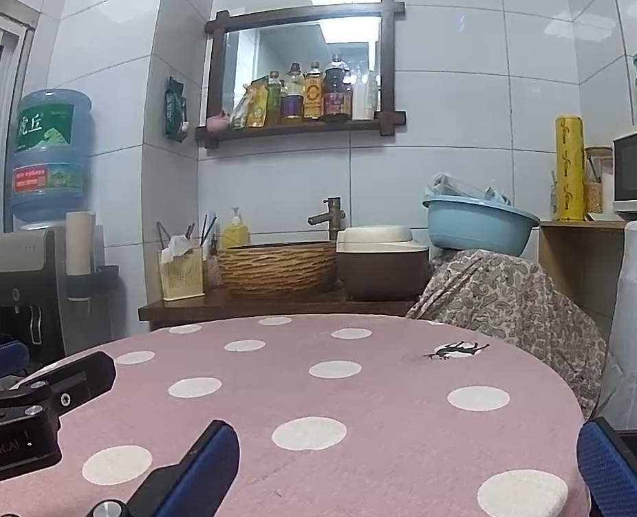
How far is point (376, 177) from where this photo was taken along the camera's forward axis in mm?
1493

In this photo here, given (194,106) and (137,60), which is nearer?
(137,60)

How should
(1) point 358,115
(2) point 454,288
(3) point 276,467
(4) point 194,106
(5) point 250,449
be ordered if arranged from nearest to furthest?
(3) point 276,467, (5) point 250,449, (2) point 454,288, (1) point 358,115, (4) point 194,106

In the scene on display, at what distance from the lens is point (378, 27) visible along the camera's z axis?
1.44 meters

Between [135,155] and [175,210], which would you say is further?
[175,210]

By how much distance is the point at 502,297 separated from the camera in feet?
3.25

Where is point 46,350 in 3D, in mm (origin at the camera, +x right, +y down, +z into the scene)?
(-765, 219, 971)

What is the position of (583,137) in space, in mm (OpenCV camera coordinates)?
(858, -436, 1175)

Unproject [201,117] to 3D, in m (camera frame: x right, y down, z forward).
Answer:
(-0.480, -0.557, 1.583)

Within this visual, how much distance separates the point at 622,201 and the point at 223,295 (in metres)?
1.20

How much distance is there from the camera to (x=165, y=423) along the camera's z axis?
1.344 feet

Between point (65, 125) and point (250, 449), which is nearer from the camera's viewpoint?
point (250, 449)

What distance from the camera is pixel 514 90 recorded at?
1383 mm

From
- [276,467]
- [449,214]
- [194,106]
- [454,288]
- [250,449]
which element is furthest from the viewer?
[194,106]

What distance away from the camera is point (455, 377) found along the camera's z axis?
493 millimetres

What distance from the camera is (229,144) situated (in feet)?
5.17

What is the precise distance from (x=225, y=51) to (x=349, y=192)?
79.5 centimetres

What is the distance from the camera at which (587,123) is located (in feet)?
4.24

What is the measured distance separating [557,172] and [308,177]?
0.87m

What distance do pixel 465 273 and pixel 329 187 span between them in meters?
0.68

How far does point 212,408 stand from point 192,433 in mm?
61

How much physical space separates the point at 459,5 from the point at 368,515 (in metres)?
1.72

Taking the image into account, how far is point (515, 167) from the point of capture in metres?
1.40
